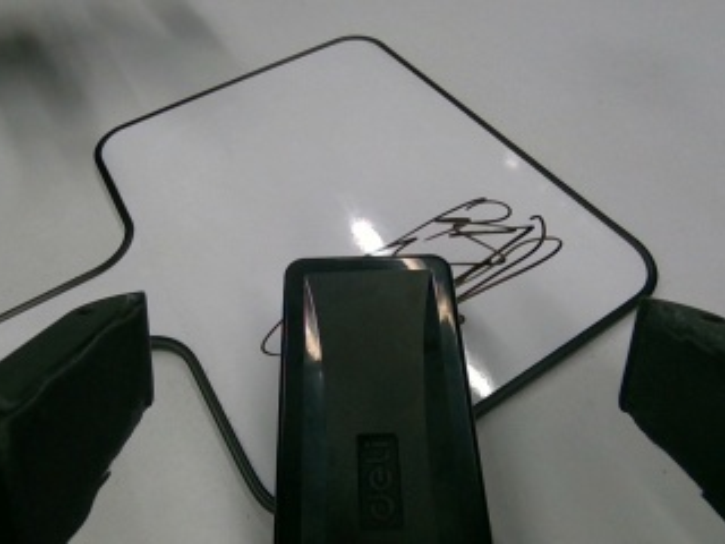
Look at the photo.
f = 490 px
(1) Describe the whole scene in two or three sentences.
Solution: A black eraser marked "deli" sits over a white board with a dark rim and an irregular, notched outline. Dark scribbled lines are drawn on the board near the eraser, and bright reflections show on its glossy surface. Two dark gripper fingers are visible at the left and right edges, with a pale surface around the board.
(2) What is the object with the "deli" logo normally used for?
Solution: It is normally used for wiping marker off a whiteboard.
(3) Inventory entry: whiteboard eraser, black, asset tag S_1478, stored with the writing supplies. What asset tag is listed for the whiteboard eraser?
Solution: S_1478
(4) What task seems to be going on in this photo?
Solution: Erasing a whiteboard
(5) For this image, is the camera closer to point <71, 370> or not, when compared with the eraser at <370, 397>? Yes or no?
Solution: Yes
